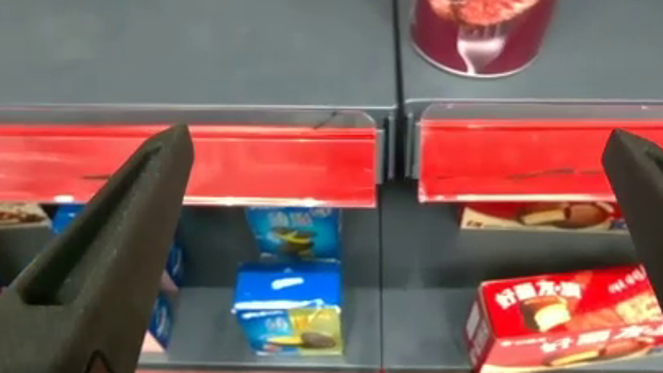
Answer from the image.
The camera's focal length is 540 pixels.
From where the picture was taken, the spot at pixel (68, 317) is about 0.076 meters away.
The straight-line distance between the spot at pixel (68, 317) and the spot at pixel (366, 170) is 0.180 meters.
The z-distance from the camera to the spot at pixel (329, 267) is 0.508 meters.
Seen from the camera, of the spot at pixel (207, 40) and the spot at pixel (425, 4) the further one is the spot at pixel (207, 40).
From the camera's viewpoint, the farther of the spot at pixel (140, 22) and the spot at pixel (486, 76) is the spot at pixel (140, 22).
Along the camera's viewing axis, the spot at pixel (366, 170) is 0.246 meters out.
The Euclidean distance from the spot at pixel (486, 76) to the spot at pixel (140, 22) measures 0.181 meters.
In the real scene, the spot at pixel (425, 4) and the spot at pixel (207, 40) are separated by 0.112 meters, point to point.
